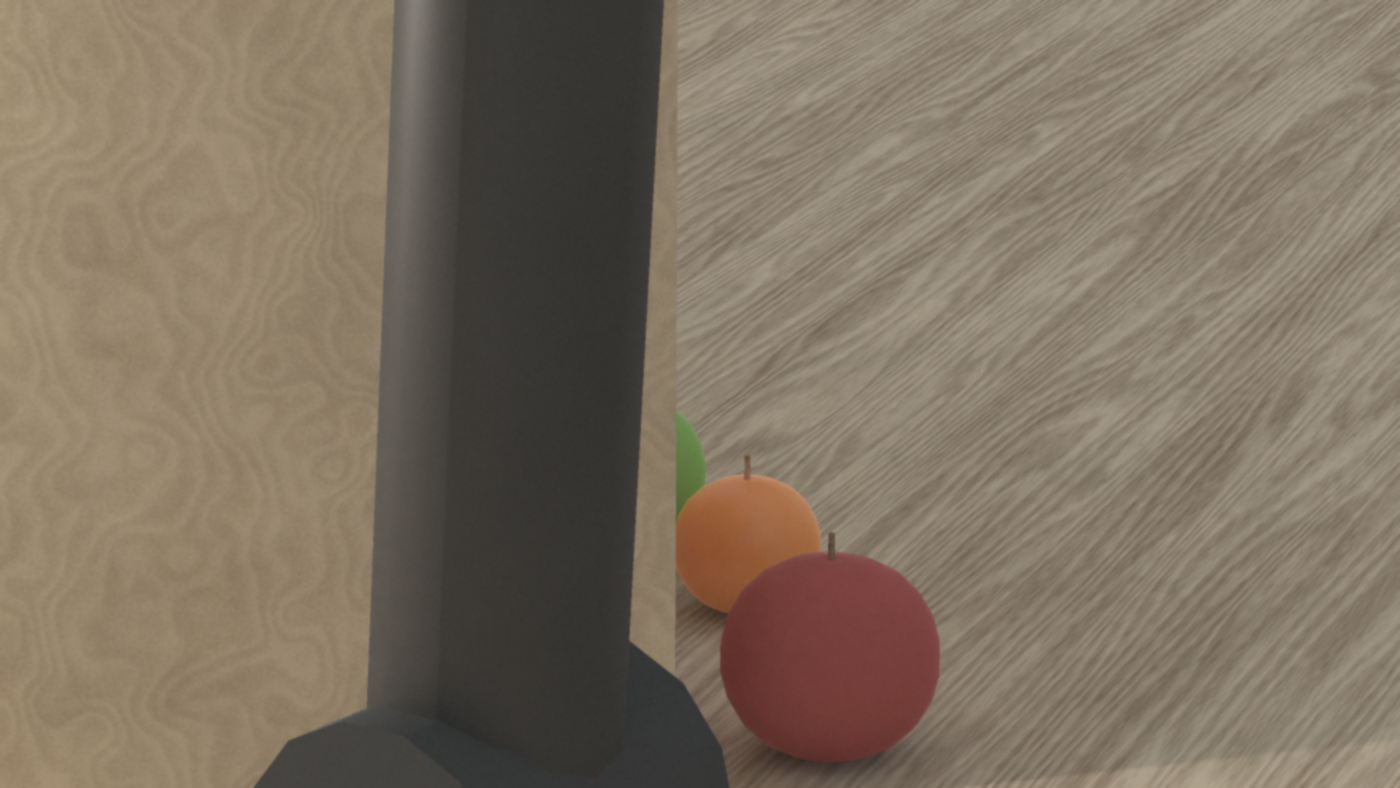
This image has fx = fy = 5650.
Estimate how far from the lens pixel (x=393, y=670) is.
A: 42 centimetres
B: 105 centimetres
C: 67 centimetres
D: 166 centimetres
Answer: D
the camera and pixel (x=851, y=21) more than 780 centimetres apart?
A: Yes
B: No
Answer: B
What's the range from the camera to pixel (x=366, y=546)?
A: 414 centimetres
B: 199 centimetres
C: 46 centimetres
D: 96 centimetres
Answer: B
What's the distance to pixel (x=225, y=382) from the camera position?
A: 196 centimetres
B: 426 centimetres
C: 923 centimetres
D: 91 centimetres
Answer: A
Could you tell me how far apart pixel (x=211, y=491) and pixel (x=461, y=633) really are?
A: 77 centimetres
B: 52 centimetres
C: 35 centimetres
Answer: C
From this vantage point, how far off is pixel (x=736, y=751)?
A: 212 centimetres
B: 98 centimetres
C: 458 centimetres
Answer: A
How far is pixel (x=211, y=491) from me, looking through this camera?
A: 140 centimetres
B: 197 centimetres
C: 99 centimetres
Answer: B
